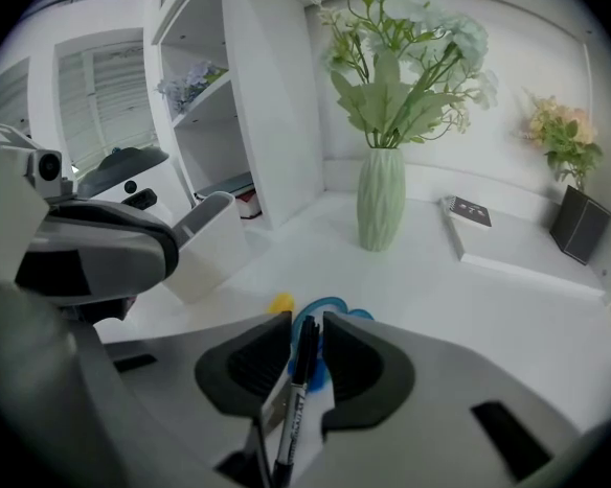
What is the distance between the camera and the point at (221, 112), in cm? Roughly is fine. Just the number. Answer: 29
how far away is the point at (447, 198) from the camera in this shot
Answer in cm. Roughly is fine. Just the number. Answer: 27
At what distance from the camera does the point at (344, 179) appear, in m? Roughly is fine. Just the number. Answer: 0.38
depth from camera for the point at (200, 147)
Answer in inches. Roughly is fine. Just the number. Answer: 13
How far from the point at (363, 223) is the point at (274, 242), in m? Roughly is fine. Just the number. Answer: 0.14
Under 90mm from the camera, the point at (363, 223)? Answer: No
